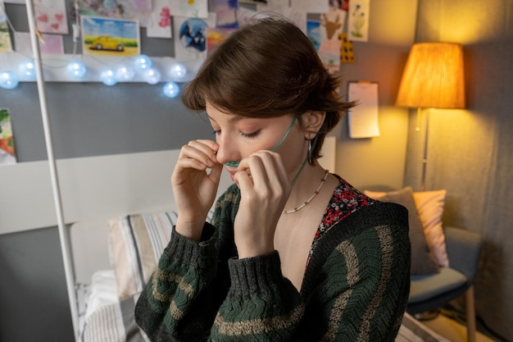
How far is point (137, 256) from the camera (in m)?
1.405
